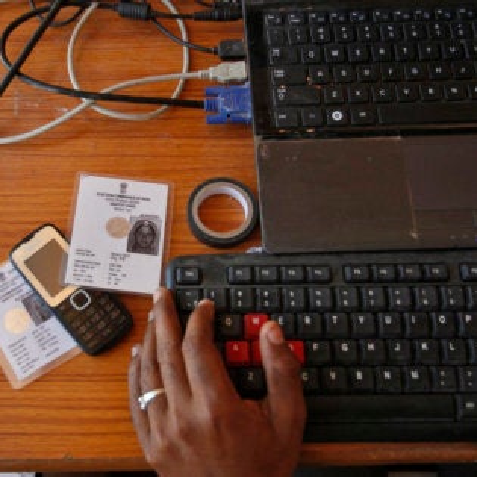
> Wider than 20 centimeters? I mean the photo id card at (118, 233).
no
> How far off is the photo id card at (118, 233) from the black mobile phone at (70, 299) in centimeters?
roughly 6.4 centimeters
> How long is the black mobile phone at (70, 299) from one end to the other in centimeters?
roughly 10.5 centimeters
